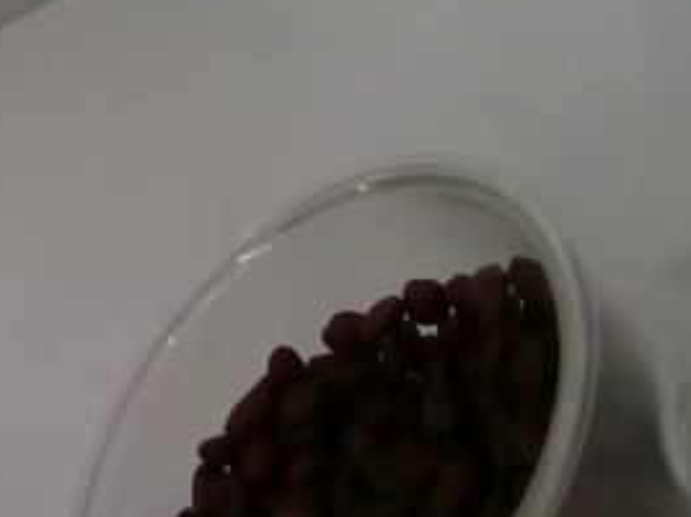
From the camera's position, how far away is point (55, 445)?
369 millimetres

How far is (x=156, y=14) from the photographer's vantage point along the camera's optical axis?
1.474ft

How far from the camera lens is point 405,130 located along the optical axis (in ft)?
1.14

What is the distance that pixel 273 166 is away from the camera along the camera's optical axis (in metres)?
0.37

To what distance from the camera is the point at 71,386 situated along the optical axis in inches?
14.89

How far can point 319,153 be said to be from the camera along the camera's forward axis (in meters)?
0.36

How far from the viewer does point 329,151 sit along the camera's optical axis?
360mm

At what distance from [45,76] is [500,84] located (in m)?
0.19

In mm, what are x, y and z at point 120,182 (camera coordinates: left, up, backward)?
(60, 20, -415)

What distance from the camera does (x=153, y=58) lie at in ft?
1.43

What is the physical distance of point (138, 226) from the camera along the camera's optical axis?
1.303 ft

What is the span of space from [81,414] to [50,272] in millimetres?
57

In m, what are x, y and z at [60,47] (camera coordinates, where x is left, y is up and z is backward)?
(0.088, 0.066, -0.481)

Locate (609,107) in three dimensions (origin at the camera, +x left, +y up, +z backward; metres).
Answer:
(-0.051, 0.029, -0.309)
